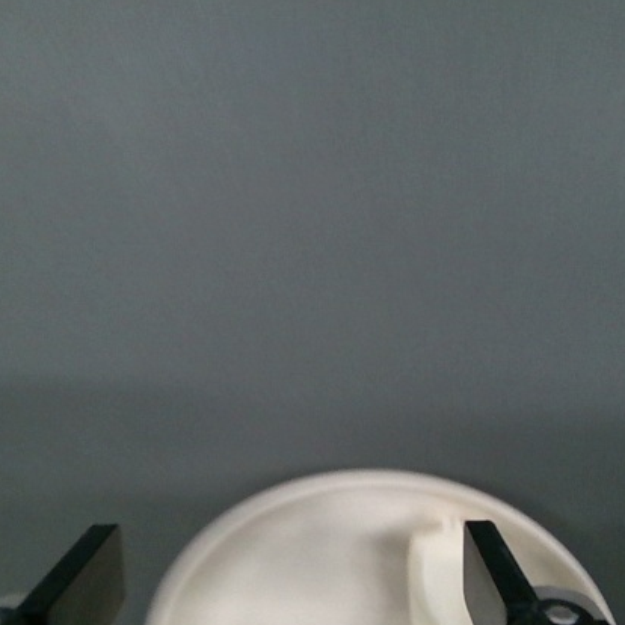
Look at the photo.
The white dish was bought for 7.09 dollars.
How much lateral travel brings the tool tip in line with the point @ [434, 583]?

5.6 cm right

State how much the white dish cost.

The white dish cost 7.09 dollars.

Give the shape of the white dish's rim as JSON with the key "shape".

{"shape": "round"}

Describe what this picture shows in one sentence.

A robot gripper's two dark fingers reach in at the bottom of the view, one of them beside a pale object in a white round dish on a plain grey surface.

